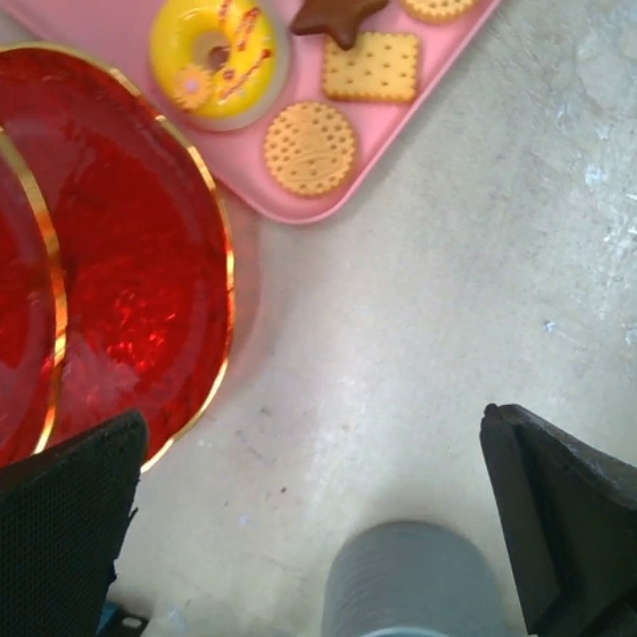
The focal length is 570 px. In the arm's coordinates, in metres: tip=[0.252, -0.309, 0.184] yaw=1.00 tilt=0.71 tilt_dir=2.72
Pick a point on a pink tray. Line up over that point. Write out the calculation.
Pink tray: pixel (104, 27)
Where the gripper would land: (375, 329)
Offset right in the image ≈ -0.145 m
Offset up in the image ≈ 0.160 m
Image right, in the arm's axes = (cos(yaw), sin(yaw)) = (cos(1.00), sin(1.00)) = (0.540, 0.841)
Image up, in the arm's axes = (-sin(yaw), cos(yaw)) = (-0.841, 0.540)
Move = offset right · image right + offset up · image up = -0.145 · (0.540, 0.841) + 0.160 · (-0.841, 0.540) = (-0.213, -0.036) m
Goal = tip + move = (0.252, -0.309) + (-0.213, -0.036) = (0.039, -0.345) m
Length of the move = √((-0.213)² + (-0.036)²) = 0.216 m
Lined up already (within 0.02 m)? 0.216 ≥ 0.02, so no
